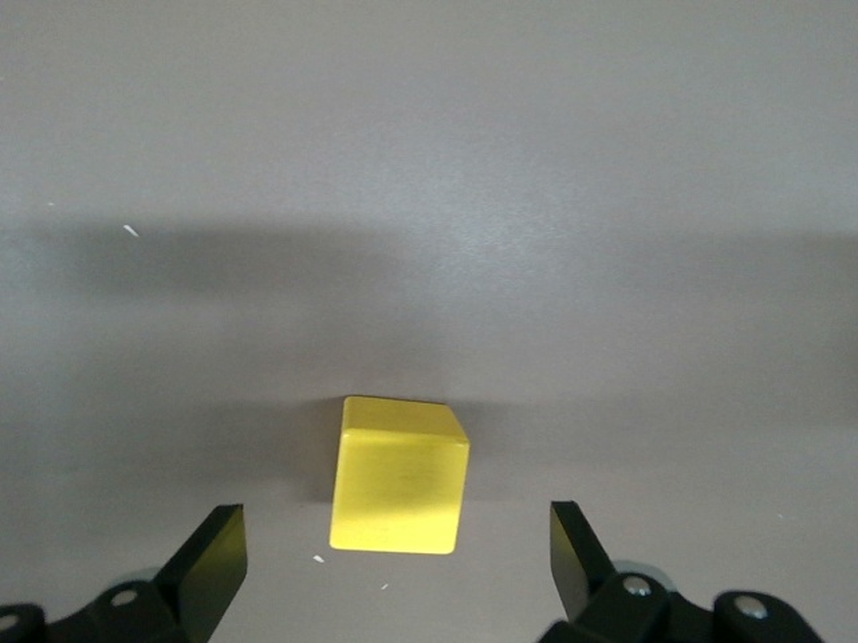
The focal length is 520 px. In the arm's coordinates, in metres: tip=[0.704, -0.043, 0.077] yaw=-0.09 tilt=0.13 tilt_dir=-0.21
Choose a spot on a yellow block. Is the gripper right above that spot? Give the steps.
Yellow block: at (400, 477)
Where the gripper would land: (391, 467)
Gap right in the picture ~ 0.003 m
Gap up in the picture ~ -0.005 m
Picture right, in the arm's axes = (cos(yaw), sin(yaw)) = (cos(-0.09), sin(-0.09)) = (0.996, -0.090)
Picture up, in the arm's axes = (-sin(yaw), cos(yaw)) = (0.090, 0.996)
Move = gap right * picture right + gap up * picture up = 0.003 * (0.996, -0.090) + (-0.005) * (0.090, 0.996) = (0.003, -0.005) m
Target = tip + move = (0.704, -0.043) + (0.003, -0.005) = (0.707, -0.048) m
Length of the move = sqrt(0.003**2 + (-0.005)**2) = 0.006 m
Lined up (within 0.02 m)? 0.006 < 0.02, so yes
